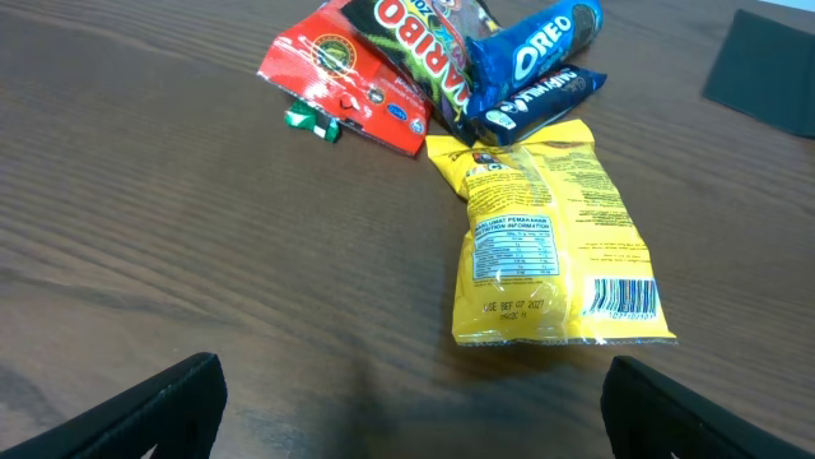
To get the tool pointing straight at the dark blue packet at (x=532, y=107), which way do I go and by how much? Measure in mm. 84 right, 23 up
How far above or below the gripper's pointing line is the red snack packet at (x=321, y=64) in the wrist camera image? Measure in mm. 51 up
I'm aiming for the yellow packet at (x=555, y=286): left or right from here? right
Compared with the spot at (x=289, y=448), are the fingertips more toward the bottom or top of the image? top
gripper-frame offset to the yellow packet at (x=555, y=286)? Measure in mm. 68 right, 36 down, 91 forward
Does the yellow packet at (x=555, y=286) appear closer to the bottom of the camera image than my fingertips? no
